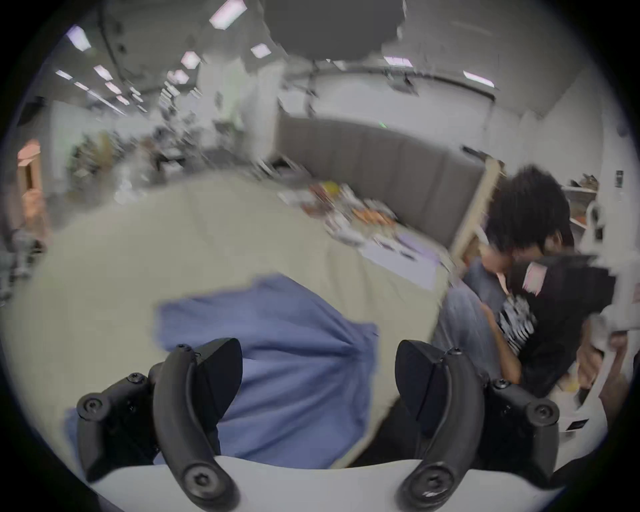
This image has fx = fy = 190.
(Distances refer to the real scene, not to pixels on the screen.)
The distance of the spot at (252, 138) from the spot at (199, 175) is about 119 cm.
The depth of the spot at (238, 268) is 37 cm.
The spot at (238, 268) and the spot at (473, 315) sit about 61 cm from each other.
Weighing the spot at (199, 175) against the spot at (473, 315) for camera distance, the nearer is the spot at (473, 315).
